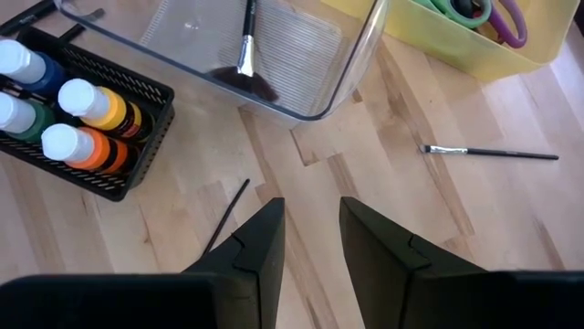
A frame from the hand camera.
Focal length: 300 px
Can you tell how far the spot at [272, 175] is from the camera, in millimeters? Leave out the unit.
317
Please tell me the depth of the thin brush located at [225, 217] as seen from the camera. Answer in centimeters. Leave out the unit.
31.0
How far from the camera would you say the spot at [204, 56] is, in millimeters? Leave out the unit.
328
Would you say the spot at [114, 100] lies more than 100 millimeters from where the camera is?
Yes.
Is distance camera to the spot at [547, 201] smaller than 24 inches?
Yes.
